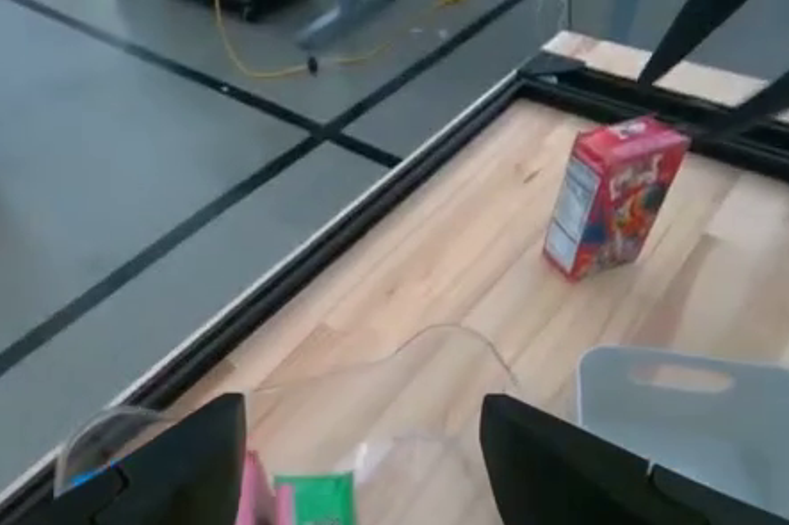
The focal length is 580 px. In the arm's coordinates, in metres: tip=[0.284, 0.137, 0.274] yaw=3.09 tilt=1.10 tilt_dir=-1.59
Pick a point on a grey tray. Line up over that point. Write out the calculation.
Grey tray: at (702, 417)
Where the gripper would land: below the image
Error right in the image ≈ 0.230 m
Error up in the image ≈ 0.150 m
Image right, in the arm's axes = (cos(yaw), sin(yaw)) = (cos(3.09), sin(3.09)) = (-0.999, 0.052)
Image up, in the arm's axes = (-sin(yaw), cos(yaw)) = (-0.052, -0.999)
Move = error right · image right + error up · image up = 0.230 · (-0.999, 0.052) + 0.150 · (-0.052, -0.999) = (-0.238, -0.138) m
Target = tip + move = (0.284, 0.137) + (-0.238, -0.138) = (0.046, -0.001) m
Distance to move = √((-0.238)² + (-0.138)²) = 0.275 m
Already lined up (within 0.02 m)? 0.275 ≥ 0.02, so no
